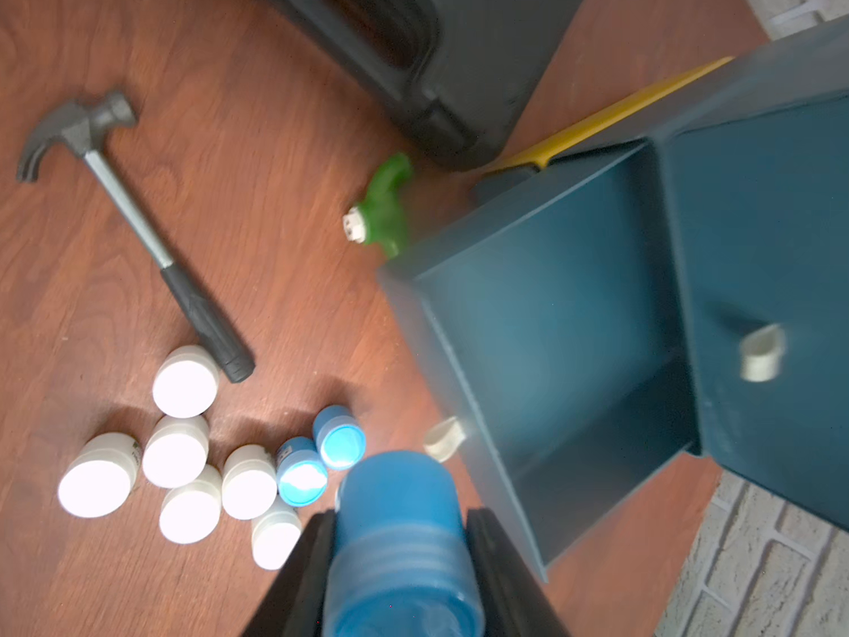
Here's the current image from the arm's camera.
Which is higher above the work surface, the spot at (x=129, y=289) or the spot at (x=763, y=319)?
The spot at (x=763, y=319)
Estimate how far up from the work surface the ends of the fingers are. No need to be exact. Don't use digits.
Two hundred two millimetres
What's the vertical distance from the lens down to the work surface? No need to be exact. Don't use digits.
Two hundred seventy-nine millimetres
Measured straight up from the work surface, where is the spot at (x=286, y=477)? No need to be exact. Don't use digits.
Thirty-five millimetres
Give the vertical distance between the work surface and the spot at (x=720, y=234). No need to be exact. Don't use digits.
One hundred seventy-one millimetres
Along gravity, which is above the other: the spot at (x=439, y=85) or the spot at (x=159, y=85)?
The spot at (x=439, y=85)
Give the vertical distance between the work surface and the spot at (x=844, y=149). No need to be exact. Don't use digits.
Two hundred nine millimetres
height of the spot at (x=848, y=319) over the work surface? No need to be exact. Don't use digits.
Two hundred twelve millimetres
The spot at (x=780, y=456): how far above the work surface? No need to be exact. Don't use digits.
One hundred eighty-nine millimetres
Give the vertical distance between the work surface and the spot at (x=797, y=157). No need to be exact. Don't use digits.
One hundred ninety-eight millimetres
